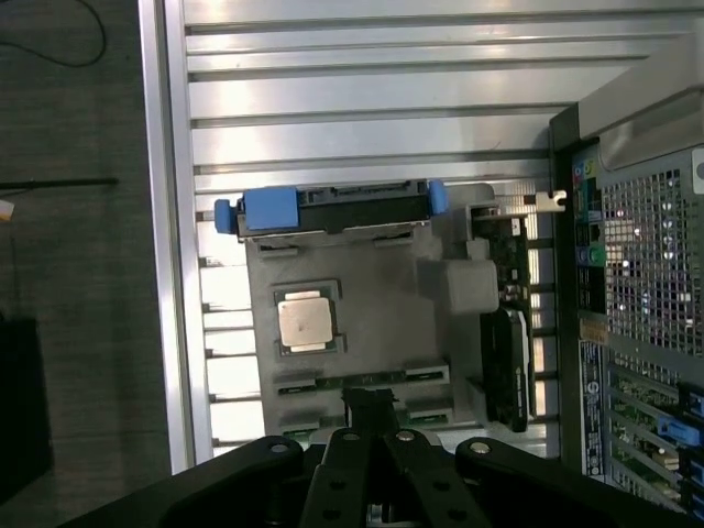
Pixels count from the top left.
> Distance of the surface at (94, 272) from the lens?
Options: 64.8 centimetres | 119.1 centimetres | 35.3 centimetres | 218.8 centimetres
119.1 centimetres
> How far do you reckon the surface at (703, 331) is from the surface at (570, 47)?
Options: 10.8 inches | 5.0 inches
10.8 inches
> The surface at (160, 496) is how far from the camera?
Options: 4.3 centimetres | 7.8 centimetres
7.8 centimetres
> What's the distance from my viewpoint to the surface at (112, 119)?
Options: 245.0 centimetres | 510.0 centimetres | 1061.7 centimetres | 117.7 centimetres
117.7 centimetres
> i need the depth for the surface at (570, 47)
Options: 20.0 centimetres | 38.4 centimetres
38.4 centimetres
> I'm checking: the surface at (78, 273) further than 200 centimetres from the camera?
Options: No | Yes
No
